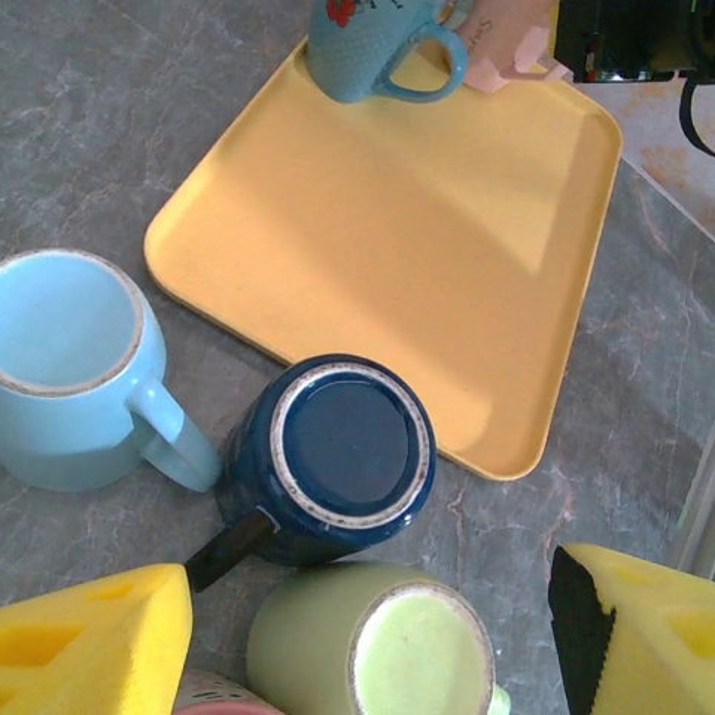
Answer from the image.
A horizontal line sweeps up the photo from the bottom edge. Which of the light blue mug at (58, 335) or the pale pink ceramic mug at (505, 33) does it touch first?
(a) the light blue mug
(b) the pale pink ceramic mug
a

After trading the spots of the pale pink ceramic mug at (505, 33) and the light blue mug at (58, 335), which way would the light blue mug at (58, 335) have moved in the picture, right or left?
(a) right
(b) left
a

In a horizontally flipped copy of this photo, is the light blue mug at (58, 335) to the left or right of the pale pink ceramic mug at (505, 33)?
(a) left
(b) right
b

If someone viewed this photo upside down, would the pale pink ceramic mug at (505, 33) look higher than the light blue mug at (58, 335) to them?
(a) no
(b) yes
a

